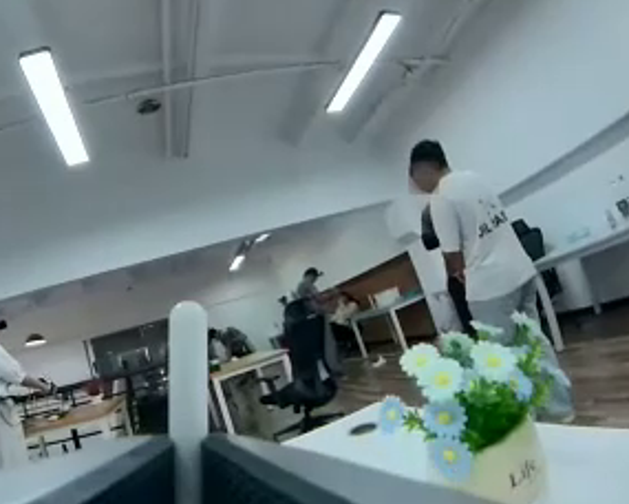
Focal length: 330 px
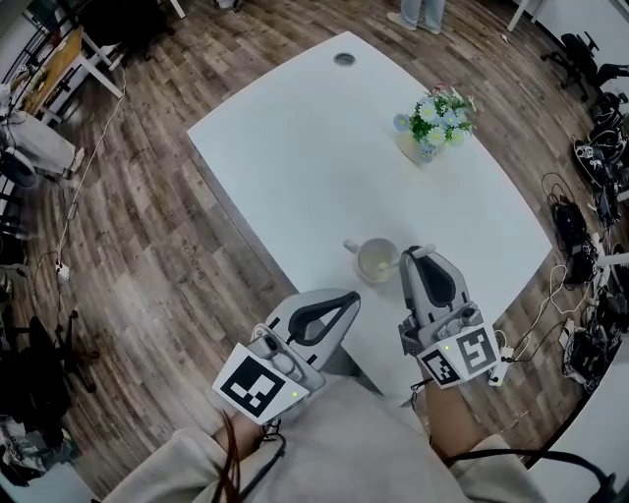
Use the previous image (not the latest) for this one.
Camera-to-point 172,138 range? roughly 12.2 ft
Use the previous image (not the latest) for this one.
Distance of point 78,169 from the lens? roughly 11.3 ft
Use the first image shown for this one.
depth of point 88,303 roughly 14.0 ft
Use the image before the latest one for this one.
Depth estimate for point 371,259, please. roughly 20.6 ft
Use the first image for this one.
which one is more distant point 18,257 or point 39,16 point 18,257
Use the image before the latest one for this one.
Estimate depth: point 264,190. roughly 14.7 ft
